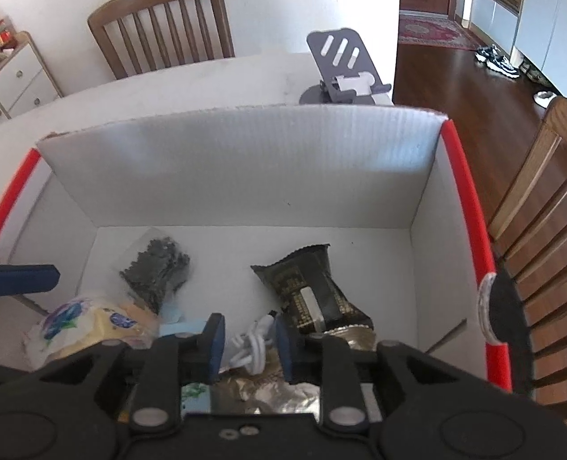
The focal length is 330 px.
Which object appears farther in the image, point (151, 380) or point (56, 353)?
point (56, 353)

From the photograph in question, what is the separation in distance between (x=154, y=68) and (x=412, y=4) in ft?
7.595

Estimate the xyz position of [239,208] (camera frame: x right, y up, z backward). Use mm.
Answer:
(-32, 16, -242)

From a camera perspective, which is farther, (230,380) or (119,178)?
(119,178)

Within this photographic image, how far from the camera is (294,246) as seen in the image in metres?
0.246

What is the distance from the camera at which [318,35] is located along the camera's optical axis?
28.2 cm

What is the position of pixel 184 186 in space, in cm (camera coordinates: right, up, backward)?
(-6.9, 3.1, -22.5)

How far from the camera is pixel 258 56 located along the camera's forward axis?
41.9 cm

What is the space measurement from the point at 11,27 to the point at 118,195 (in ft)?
3.963

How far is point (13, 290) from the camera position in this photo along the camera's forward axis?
13.9 centimetres

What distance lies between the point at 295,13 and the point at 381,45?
320 millimetres

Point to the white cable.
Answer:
[255, 347]

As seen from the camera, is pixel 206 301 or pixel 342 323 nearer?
pixel 342 323

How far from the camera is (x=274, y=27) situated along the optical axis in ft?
3.134

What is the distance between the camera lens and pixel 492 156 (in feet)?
4.238

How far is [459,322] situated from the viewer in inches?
5.21

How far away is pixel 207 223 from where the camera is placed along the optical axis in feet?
0.855

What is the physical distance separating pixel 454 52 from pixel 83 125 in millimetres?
2333
